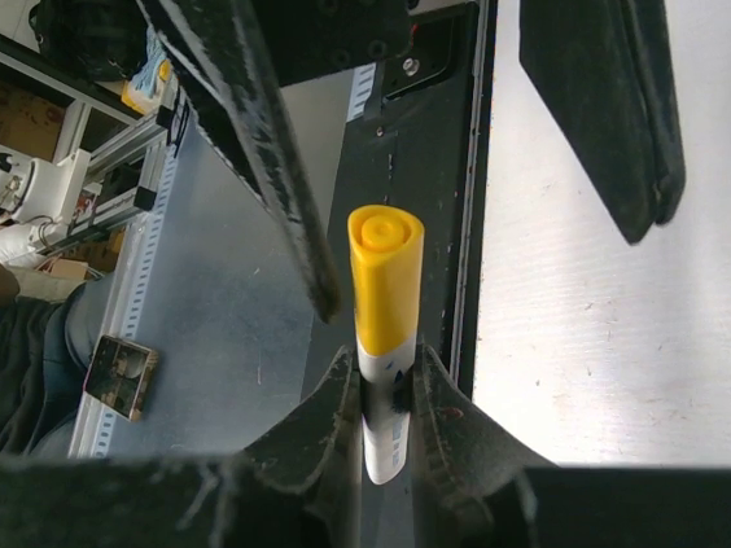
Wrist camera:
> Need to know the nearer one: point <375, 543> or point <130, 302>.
point <375, 543>
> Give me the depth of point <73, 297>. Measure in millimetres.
1017 mm
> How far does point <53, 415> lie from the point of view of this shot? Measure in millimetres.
941 mm
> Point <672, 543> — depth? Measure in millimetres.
29 mm
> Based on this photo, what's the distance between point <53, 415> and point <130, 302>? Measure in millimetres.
363 mm
